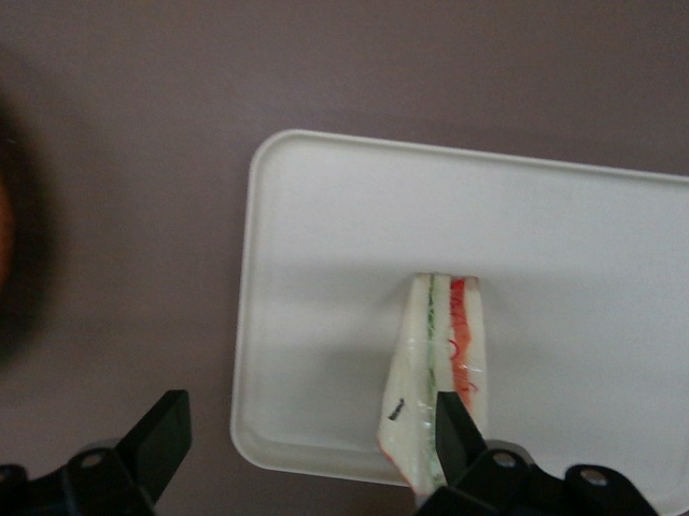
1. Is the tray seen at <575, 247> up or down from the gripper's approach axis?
up
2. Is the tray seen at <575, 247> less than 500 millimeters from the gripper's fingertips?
yes
